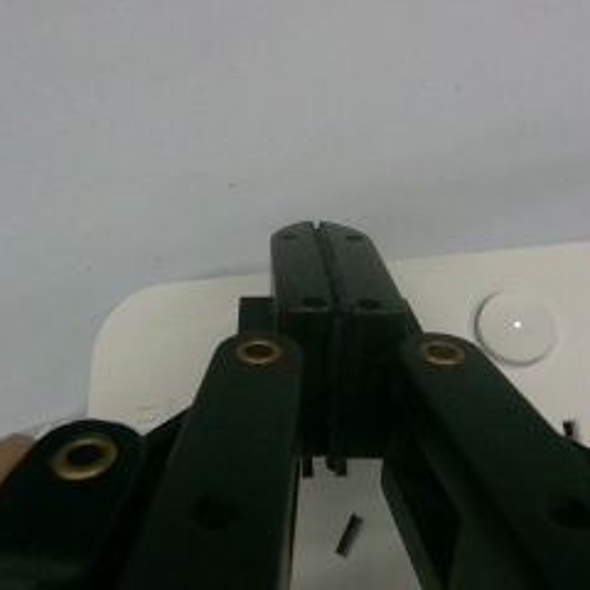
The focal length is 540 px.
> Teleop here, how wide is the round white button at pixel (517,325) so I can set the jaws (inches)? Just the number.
0.6
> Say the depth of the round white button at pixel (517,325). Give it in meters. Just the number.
0.109
